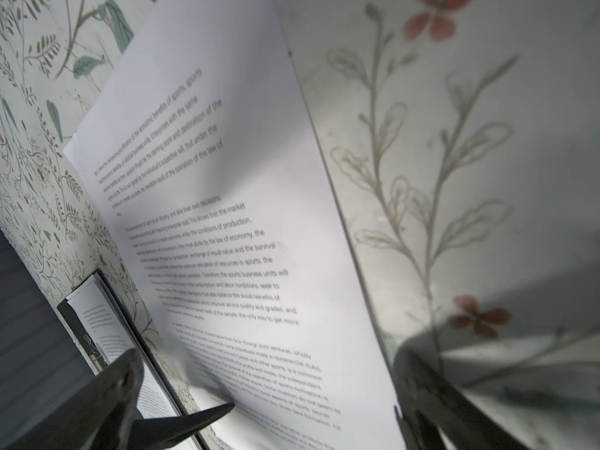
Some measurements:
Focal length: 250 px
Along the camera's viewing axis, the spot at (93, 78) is 127 millimetres out.
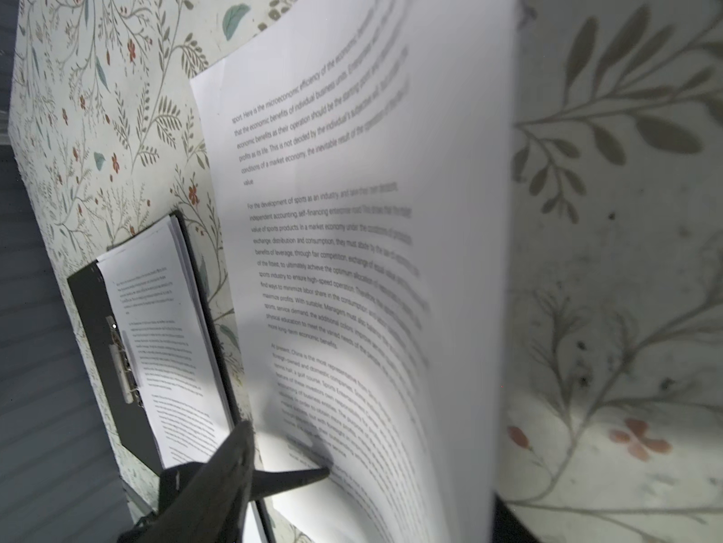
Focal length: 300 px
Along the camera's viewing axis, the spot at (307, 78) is 130 millimetres out.
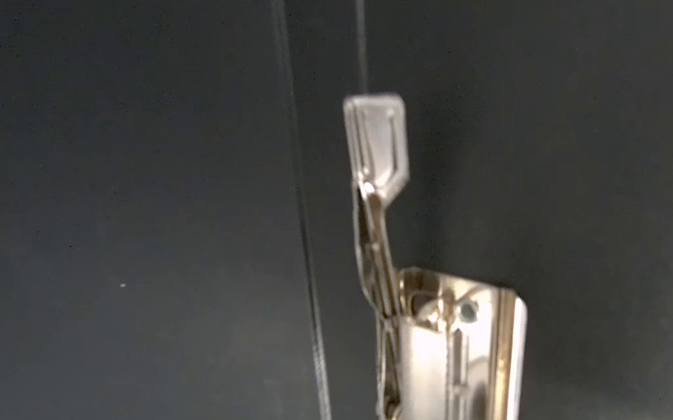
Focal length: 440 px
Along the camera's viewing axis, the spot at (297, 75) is 112 millimetres out.
